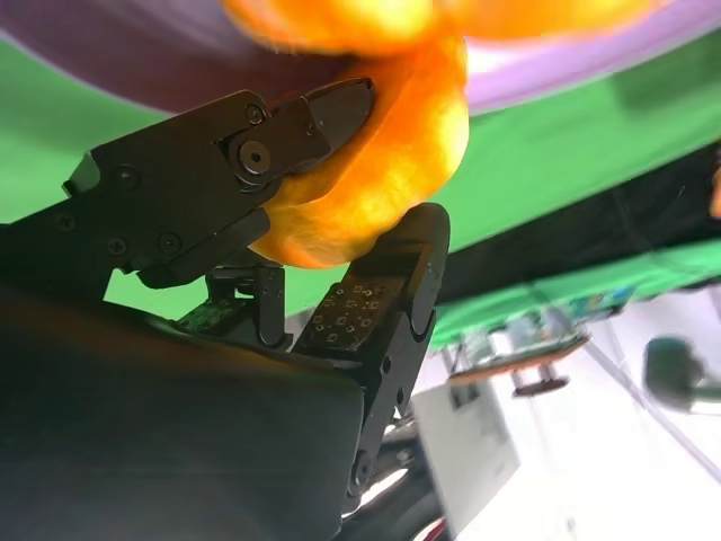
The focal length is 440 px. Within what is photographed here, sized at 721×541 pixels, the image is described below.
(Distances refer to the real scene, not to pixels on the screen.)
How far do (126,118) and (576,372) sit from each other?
1602mm

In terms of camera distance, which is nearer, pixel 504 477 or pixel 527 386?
pixel 527 386

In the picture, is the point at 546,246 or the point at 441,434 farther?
the point at 441,434

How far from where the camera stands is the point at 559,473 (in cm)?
146.6

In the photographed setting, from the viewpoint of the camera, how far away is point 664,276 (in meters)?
0.664

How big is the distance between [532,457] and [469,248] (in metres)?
1.126

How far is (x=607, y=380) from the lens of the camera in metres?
1.439

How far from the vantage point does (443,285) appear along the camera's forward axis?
0.728 metres

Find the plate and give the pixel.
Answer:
(123, 55)

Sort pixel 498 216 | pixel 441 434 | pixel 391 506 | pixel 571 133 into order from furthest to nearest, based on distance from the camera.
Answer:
pixel 391 506 → pixel 441 434 → pixel 498 216 → pixel 571 133

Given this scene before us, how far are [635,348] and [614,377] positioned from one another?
0.115 meters

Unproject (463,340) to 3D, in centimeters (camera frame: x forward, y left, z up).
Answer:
(75.8, -17.0, -12.4)

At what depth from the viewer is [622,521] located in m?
1.382

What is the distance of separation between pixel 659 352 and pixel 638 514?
0.636 meters

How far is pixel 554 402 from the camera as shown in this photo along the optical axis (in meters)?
1.499

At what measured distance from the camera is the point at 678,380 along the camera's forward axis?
1.040 m

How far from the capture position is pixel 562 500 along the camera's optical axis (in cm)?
145.5

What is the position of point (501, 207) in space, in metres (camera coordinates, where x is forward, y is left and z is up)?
(0.383, -0.119, 0.053)
